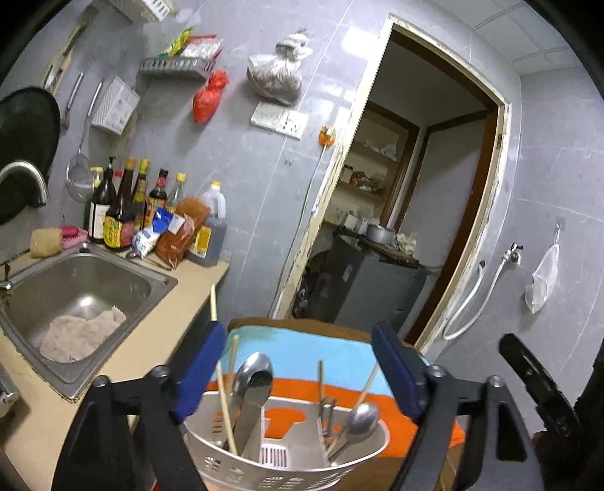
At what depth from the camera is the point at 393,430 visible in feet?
1.009

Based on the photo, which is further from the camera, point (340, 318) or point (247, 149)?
point (340, 318)

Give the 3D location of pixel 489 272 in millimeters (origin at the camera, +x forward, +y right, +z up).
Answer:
(793, 867, -43)

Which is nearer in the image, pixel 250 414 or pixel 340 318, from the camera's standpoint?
pixel 250 414

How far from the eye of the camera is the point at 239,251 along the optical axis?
761 millimetres

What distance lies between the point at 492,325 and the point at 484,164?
0.744m

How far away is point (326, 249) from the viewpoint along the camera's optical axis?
83.74 inches

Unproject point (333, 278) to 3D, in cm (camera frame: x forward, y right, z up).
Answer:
(146.6, 22.0, -9.9)

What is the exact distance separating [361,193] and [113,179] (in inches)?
77.32

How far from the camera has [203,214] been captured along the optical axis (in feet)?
2.003

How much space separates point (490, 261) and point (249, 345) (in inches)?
41.82

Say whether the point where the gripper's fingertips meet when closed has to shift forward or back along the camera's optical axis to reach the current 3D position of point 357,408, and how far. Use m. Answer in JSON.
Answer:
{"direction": "forward", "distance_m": 0.064}

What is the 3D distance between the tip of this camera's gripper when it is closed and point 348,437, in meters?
0.155

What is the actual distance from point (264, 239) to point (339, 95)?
0.552 metres

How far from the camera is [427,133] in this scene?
161.9 cm

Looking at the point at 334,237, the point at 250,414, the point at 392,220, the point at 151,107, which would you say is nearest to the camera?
the point at 250,414

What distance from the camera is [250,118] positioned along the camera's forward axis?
2.048ft

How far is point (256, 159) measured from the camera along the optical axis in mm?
671

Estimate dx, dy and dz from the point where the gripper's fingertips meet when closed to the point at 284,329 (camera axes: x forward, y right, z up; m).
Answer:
(0.373, -0.031, -0.112)

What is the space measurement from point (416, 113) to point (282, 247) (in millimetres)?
1951

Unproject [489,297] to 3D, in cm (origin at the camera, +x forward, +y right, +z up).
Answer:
(71.6, 78.9, -14.2)

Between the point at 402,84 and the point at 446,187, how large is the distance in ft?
3.322

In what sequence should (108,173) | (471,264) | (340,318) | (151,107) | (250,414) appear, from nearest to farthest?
(250,414) → (108,173) → (151,107) → (471,264) → (340,318)

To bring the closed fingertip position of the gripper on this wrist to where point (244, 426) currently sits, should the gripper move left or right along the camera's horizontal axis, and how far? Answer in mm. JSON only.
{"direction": "left", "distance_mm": 48}

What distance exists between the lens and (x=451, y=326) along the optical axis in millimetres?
900

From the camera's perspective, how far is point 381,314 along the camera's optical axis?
4.306 feet

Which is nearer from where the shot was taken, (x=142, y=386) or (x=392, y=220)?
(x=142, y=386)
